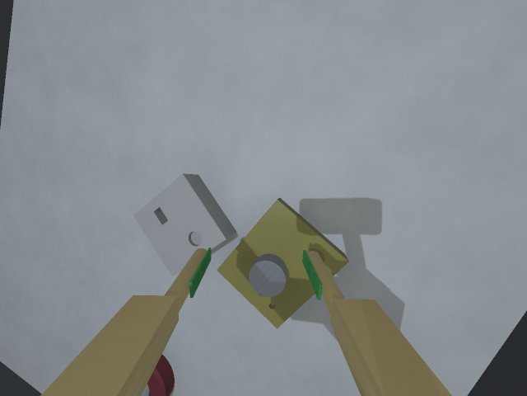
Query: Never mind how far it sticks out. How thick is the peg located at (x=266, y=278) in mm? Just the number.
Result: 37
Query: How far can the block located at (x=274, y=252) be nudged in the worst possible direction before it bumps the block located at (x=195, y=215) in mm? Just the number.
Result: 13
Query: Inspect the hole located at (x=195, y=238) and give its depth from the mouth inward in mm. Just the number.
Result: 5
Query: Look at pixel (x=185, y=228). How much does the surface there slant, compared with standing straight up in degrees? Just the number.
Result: 89
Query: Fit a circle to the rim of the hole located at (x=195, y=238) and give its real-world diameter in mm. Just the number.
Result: 17
